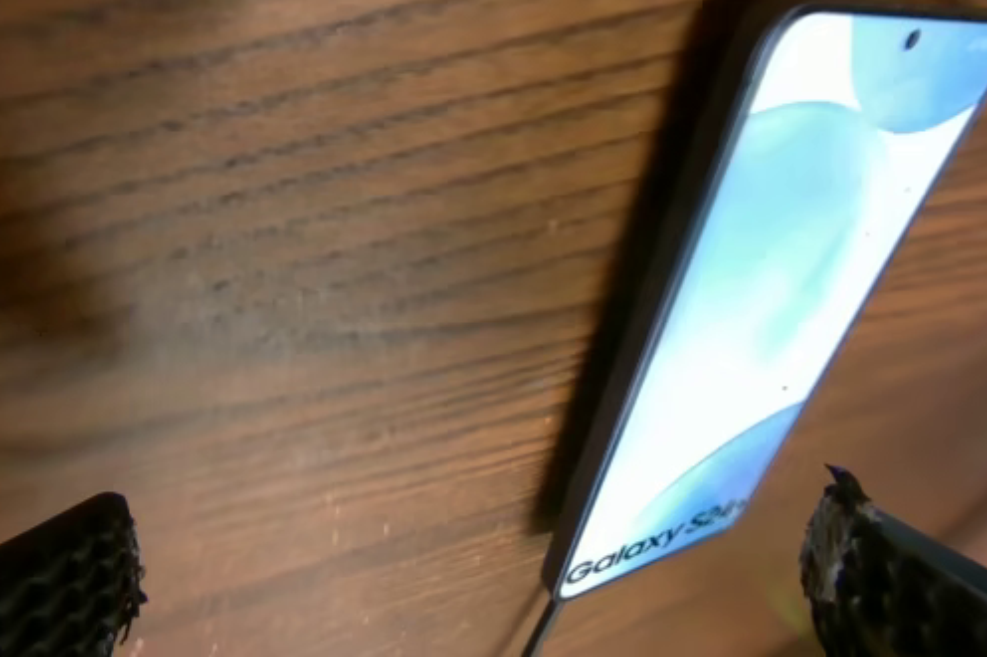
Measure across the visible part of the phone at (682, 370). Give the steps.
Physical size ≈ 15.3 cm
Edge pixels: (552, 593), (896, 6)
Size in the image = √((896 − 552)² + (593 − 6)²) = 680 px
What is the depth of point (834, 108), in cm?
11.1
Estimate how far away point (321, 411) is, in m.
0.129
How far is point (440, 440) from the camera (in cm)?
14.7
